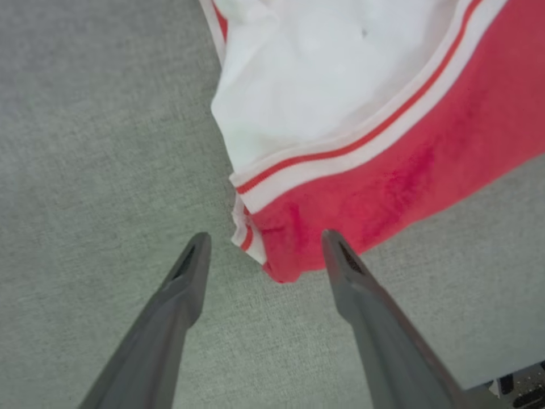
Operator: Camera distance of the surface at (273, 20) (mm)?
Robot: Approximately 104mm.
Operator: Is the surface at (188, 96) nearer to the point the photo was taken from than the surface at (353, 283)? Write 1 for yes and 0 for no.
Robot: 0
Operator: Say how far the surface at (224, 351) is from the surface at (273, 20). Measure in mm.
Robot: Approximately 162mm.
Operator: i need the depth for the surface at (102, 342)
Measure in mm.
Robot: Approximately 130mm.
Operator: dist the surface at (353, 283) to the surface at (102, 342) (mm)?
Robot: Approximately 123mm.
Operator: Which is at less depth: the surface at (224, 351) or the surface at (286, 115)?
Robot: The surface at (286, 115).
Operator: Let me know the depth of the surface at (138, 149). Measure in mm.
Robot: Approximately 116mm.
